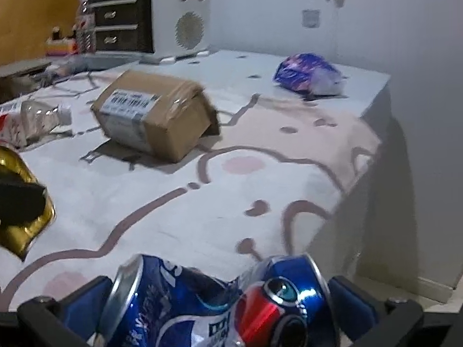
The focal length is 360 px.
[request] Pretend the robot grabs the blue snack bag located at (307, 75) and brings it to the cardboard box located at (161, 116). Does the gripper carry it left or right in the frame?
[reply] left
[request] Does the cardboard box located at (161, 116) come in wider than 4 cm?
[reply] Yes
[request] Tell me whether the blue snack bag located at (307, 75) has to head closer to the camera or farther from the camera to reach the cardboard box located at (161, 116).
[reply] closer
